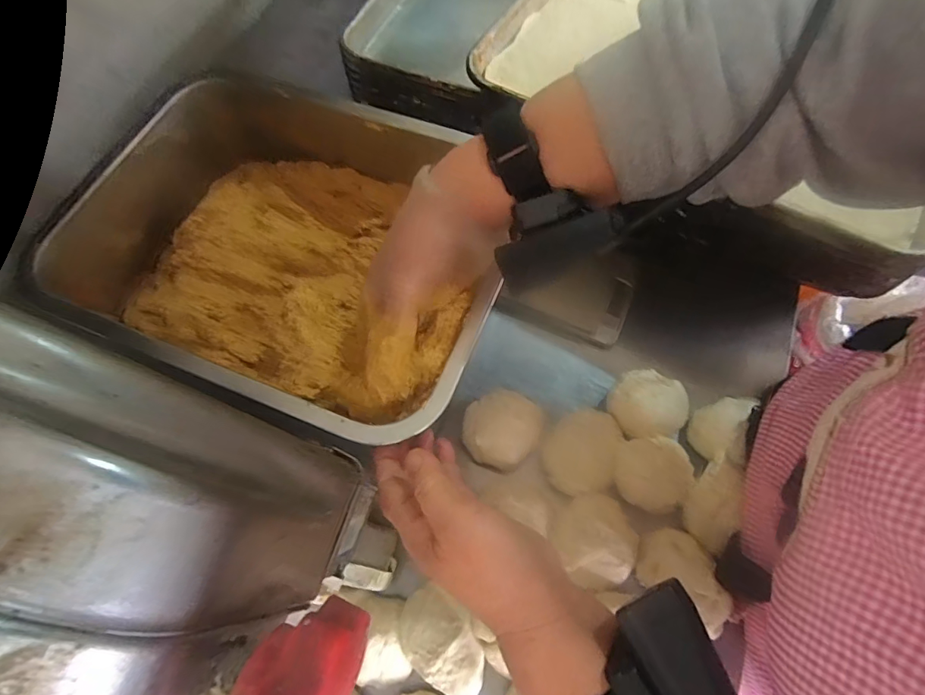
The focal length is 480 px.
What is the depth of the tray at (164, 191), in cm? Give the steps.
Opposite edges: (89, 175), (479, 339)
True span ≈ 35.8 cm
Apparent span = sqrt((479 - 89)^2 + (339 - 175)^2) = 423 px
Distance from the camera = focal length * true span / apparent span = 480 * 35.8 / 423 = 40.6 cm
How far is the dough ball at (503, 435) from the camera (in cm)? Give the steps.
Opposite edges: (461, 430), (543, 430)
True span ≈ 7.3 cm
Apparent span = 543 - 461 = 82 px
Distance from the camera = focal length * true span / apparent span = 480 * 7.3 / 82 = 42.7 cm
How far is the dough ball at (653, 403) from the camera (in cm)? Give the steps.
Opposite edges: (605, 403), (689, 403)
True span ≈ 7.5 cm
Apparent span = 689 - 605 = 84 px
Distance from the camera = focal length * true span / apparent span = 480 * 7.5 / 84 = 42.9 cm
